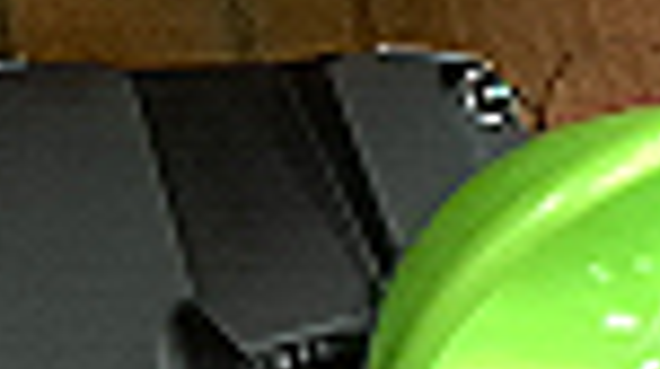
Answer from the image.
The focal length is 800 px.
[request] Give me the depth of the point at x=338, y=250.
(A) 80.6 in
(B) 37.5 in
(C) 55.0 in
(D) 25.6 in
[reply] D
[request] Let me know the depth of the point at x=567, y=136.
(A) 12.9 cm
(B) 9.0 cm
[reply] A
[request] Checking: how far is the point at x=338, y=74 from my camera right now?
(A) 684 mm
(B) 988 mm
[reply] A
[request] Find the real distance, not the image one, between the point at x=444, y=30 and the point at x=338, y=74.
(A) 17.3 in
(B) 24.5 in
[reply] B
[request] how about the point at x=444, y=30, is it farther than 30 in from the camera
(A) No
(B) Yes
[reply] B
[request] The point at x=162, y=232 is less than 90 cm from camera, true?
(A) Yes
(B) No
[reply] A
